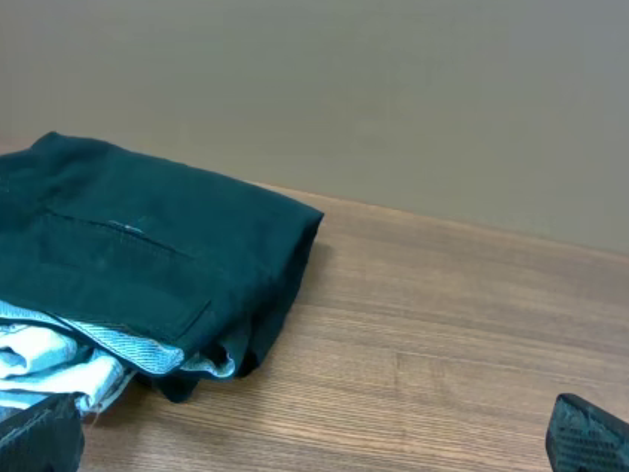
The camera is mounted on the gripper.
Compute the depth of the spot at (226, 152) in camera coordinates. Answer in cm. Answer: Approximately 61.0 cm.
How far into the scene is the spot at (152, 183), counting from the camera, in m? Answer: It's roughly 0.413 m from the lens.
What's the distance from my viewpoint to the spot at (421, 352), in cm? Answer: The depth is 38.8 cm.
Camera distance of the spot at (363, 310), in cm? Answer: Close to 42.2 cm.
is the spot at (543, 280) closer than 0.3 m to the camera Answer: No
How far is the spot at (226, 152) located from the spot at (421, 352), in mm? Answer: 357 mm or so.
